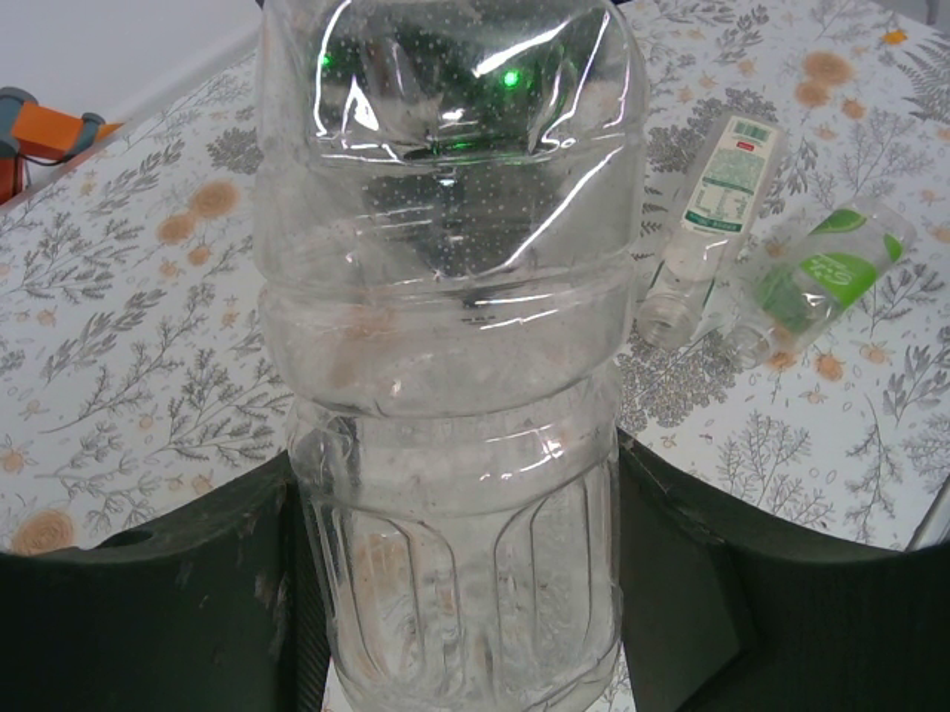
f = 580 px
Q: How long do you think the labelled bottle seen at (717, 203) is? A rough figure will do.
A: About 8 in.
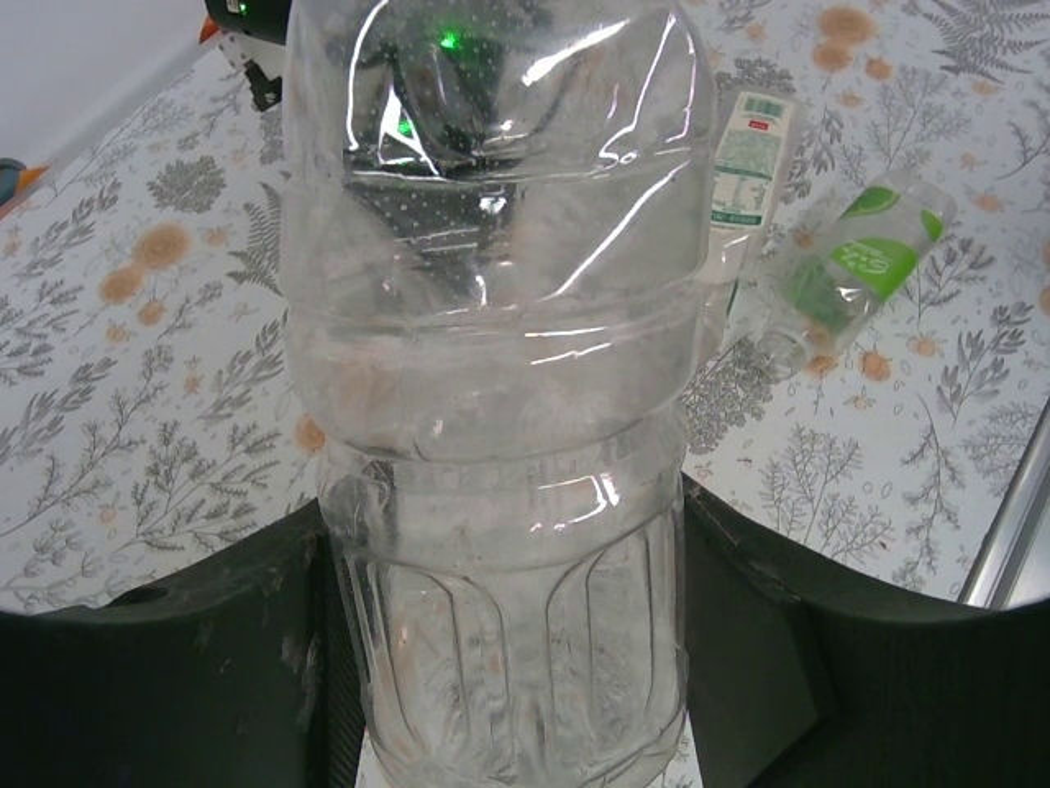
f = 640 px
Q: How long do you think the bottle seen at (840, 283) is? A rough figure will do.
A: About 6 in.
